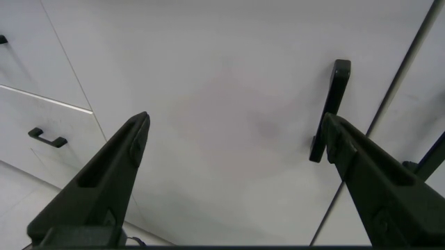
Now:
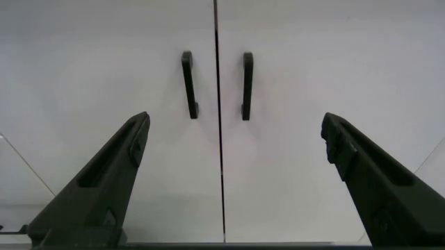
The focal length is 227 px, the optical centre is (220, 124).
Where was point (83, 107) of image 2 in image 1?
[174, 104]
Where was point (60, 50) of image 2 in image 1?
[170, 32]
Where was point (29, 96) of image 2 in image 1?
[123, 78]
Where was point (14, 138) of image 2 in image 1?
[100, 116]
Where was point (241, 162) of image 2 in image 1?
[352, 229]
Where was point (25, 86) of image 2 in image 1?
[122, 67]
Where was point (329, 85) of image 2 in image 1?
out of view
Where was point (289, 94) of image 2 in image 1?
out of view
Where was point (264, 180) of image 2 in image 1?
out of view
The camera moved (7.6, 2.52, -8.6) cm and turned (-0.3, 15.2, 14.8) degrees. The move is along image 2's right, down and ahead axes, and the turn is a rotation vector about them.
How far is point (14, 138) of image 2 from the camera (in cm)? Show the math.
Match in image 1: (100, 116)
Lens distortion: small
Without the rotation = (100, 116) rotated by (0.3, -15.2, -14.8) degrees = (11, 159)
Disparity in y = 159 - 138 = 21 px
Pixels from centre = 159 - 124 = 35 px
Depth = (focal length × move down - pixels from centre × move ahead) / disparity = (227 × 2.52 - 35 × (-8.6)) / 21 = (572.04 - (-301)) / 21 = 873.04 / 21 = 41.6 cm
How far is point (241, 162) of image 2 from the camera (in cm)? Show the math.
Match in image 1: (352, 229)
Lens distortion: small
Without the rotation = (352, 229) rotated by (0.3, -15.2, -14.8) degrees = (300, 190)
Disparity in x = 300 - 241 = 59 px
Pixels from centre = 300 - 220 = 80 px
Depth = (focal length × move right - pixels from centre × move ahead) / disparity = (227 × 7.6 - 80 × (-8.6)) / 59 = (1725.2 - (-688)) / 59 = 2413.2 / 59 = 40.9 cm
